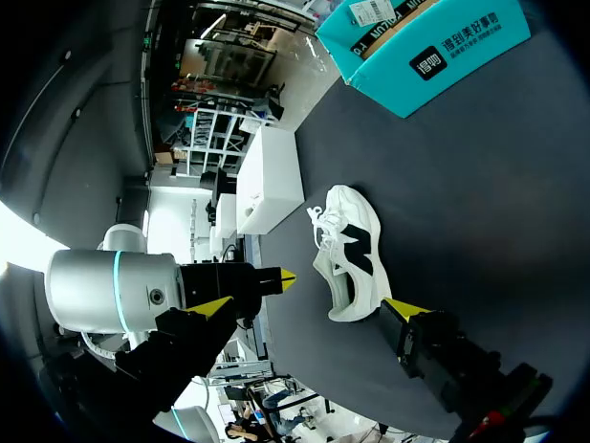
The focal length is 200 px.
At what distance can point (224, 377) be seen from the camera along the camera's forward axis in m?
1.517

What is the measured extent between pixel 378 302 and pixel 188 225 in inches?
192.00

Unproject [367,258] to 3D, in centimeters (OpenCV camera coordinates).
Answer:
(13.5, 6.9, 35.2)

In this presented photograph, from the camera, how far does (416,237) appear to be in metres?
0.301

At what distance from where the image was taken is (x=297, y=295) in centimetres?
66.4

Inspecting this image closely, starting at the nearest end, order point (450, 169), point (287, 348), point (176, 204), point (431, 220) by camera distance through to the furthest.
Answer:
point (450, 169), point (431, 220), point (287, 348), point (176, 204)

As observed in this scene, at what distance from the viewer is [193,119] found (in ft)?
9.333

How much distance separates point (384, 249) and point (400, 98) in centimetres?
29.0

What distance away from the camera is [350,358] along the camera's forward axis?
41.0 cm

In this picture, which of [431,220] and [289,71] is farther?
[289,71]

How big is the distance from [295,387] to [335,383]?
1.653 metres

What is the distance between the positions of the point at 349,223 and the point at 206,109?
11.155ft

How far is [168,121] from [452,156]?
3.756 meters

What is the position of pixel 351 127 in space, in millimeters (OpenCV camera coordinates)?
(141, -241, 460)

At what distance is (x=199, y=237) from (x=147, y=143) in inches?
106.75

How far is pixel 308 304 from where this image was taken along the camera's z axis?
0.600 metres

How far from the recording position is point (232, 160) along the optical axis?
15.399ft

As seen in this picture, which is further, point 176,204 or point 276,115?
point 176,204

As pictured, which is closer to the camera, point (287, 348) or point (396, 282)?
point (396, 282)

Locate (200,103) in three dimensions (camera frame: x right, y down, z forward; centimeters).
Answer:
(-160.2, -195.6, 266.1)

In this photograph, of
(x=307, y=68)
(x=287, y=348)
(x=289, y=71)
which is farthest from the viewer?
(x=289, y=71)

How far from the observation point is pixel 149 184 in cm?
416.9

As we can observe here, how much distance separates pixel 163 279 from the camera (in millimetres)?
175
